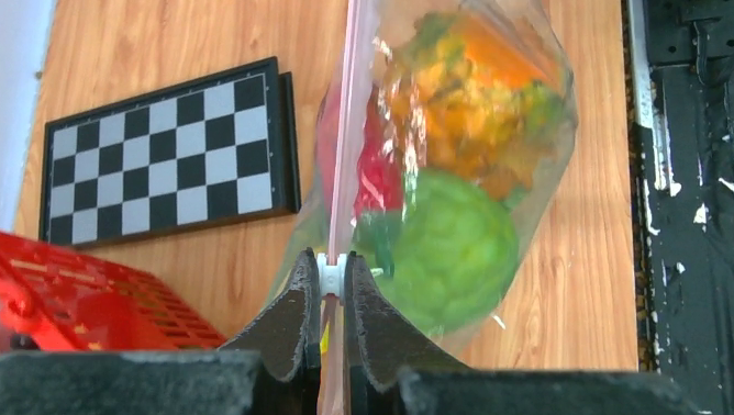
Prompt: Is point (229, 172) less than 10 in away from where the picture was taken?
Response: no

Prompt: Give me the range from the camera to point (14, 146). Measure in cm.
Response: 61.5 cm

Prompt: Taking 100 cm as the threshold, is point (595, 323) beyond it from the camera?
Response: no

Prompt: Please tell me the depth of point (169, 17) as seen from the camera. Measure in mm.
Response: 580 mm

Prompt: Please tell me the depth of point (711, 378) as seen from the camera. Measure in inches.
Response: 14.2 in

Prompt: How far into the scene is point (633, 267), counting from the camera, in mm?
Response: 392 mm

